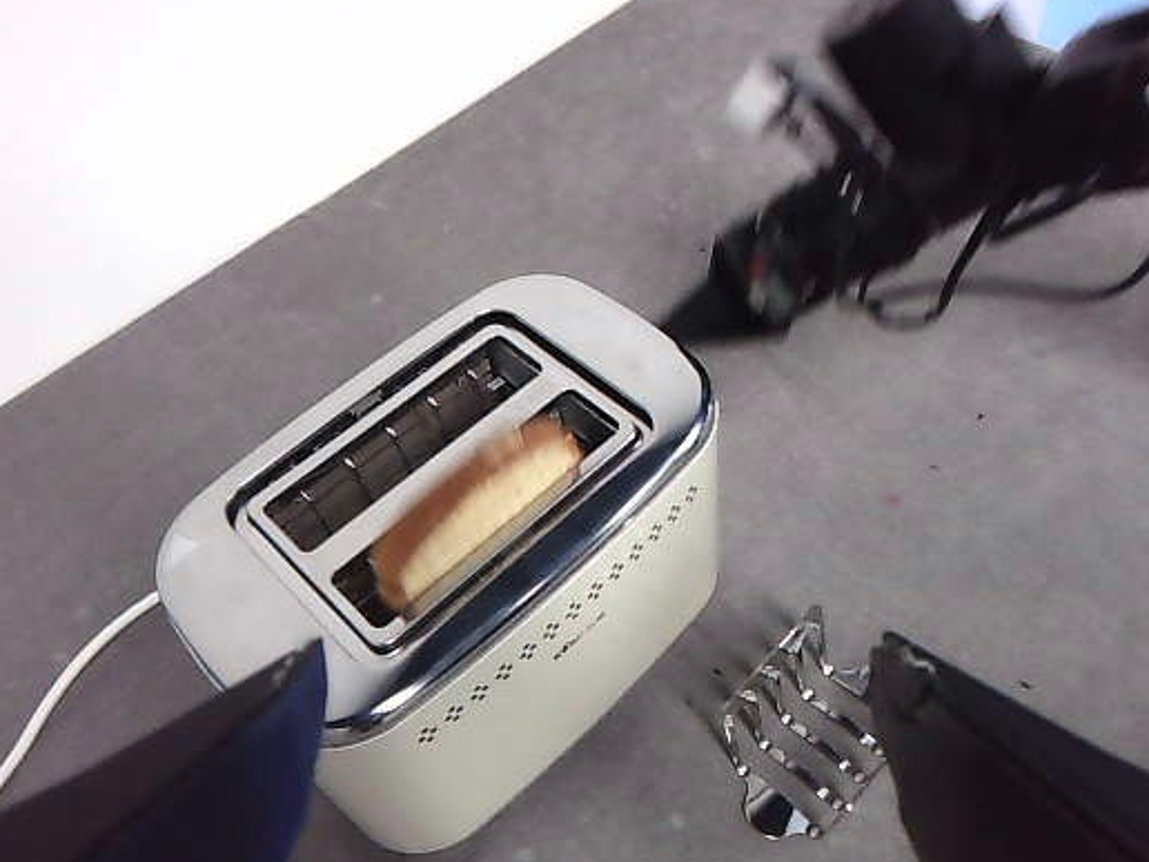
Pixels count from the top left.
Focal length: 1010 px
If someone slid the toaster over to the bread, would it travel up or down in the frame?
Up
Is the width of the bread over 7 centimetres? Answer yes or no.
No
